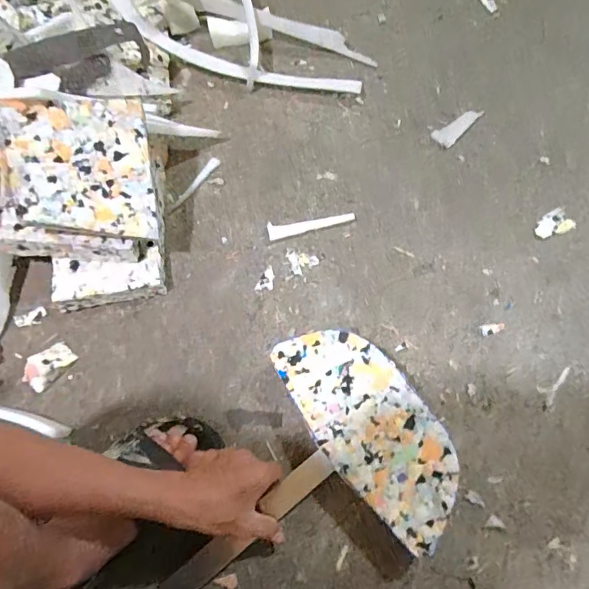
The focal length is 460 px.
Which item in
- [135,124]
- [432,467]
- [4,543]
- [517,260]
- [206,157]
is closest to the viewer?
[4,543]

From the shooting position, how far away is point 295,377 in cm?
55.6

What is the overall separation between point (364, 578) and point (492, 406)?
9.94 inches

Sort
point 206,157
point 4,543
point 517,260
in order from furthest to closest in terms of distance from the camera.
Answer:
point 206,157 > point 517,260 > point 4,543

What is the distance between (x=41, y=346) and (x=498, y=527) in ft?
2.04

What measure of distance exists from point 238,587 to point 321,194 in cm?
51.8

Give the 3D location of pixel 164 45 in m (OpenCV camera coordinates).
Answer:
(-0.220, -0.424, 0.784)

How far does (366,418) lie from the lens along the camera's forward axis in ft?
1.75

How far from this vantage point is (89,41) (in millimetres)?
635

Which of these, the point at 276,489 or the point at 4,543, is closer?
the point at 4,543

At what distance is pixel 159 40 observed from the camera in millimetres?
781

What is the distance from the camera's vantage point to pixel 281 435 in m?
0.59

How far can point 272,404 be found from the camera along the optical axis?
603mm

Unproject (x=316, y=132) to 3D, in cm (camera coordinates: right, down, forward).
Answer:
(3.5, -26.1, 73.8)

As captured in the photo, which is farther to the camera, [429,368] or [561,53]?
[561,53]

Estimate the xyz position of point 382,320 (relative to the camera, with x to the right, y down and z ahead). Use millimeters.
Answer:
(121, 35, 630)

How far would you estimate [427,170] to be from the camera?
0.70m

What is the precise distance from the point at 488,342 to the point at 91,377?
527 millimetres

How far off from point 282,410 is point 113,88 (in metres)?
0.52

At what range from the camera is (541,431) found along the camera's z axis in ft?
1.87

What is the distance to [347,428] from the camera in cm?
53.1

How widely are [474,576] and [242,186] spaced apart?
0.59 m

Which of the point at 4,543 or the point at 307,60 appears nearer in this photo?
the point at 4,543
